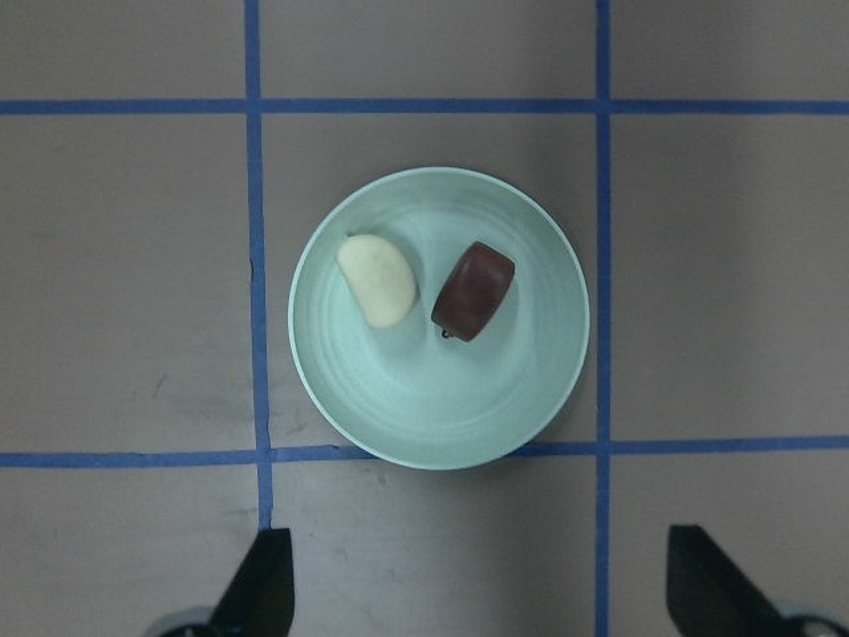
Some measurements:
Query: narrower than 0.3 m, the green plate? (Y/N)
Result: Y.
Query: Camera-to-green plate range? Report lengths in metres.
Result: 0.434 m.
